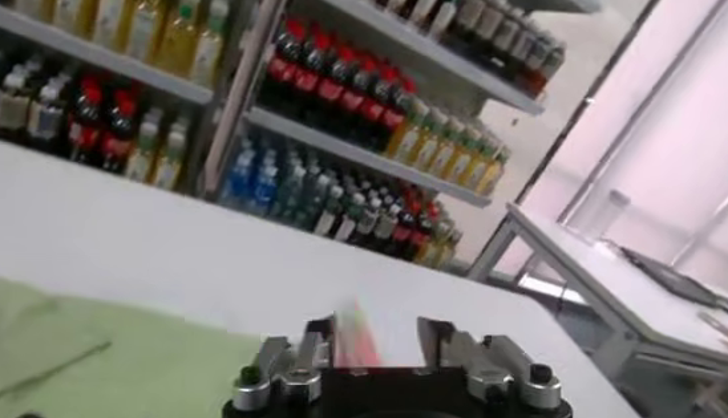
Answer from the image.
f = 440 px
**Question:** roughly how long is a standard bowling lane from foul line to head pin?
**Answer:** It's about 18.3 m, or 60 feet.

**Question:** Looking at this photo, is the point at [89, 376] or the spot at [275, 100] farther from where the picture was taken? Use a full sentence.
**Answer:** Given the point at [89, 376] and the spot at [275, 100], the farther one from the lens is the spot at [275, 100].

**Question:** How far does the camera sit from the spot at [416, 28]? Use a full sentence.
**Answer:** The image puts the spot at [416, 28] at a depth of 1.23 metres.

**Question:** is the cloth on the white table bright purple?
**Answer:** No, the cloth is light green.

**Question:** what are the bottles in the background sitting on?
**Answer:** They're on the shelves behind the white table.

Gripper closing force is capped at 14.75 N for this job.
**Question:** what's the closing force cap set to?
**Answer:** 14.75 N

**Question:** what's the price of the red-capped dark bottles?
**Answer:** can't tell from the photo

